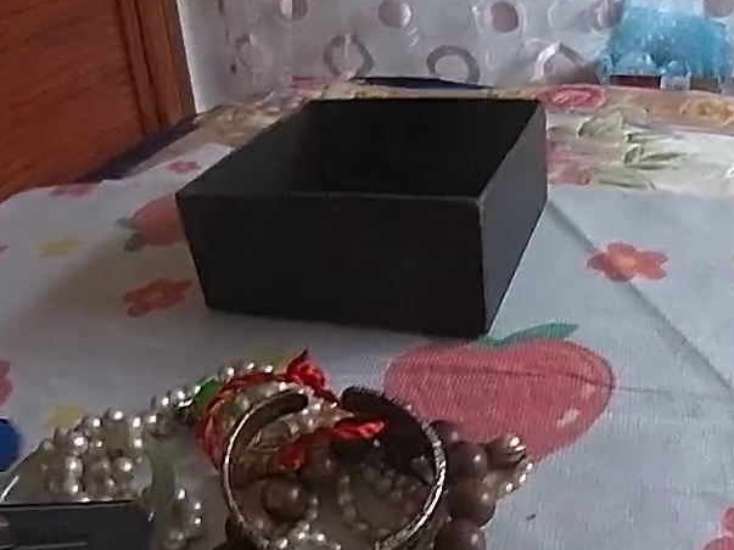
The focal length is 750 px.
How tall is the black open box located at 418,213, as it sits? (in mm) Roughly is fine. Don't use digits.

Fifty-seven millimetres

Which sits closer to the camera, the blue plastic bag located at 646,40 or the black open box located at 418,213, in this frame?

The black open box

